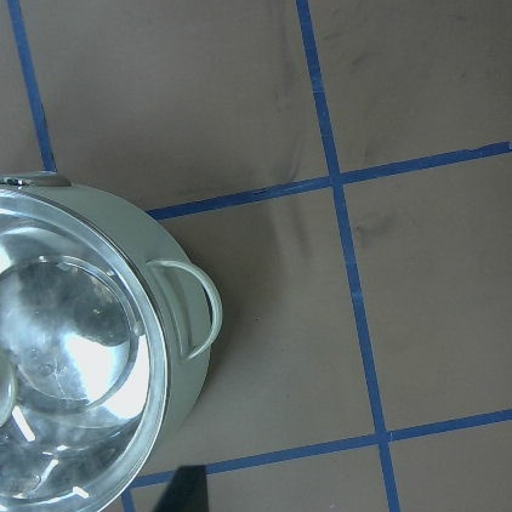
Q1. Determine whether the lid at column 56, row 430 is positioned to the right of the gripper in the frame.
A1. No

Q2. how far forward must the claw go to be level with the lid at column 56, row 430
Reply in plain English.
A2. Approximately 23.9 cm.

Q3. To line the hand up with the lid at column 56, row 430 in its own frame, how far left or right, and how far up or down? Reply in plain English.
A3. Shift 21.3 cm left and 8.3 cm down.

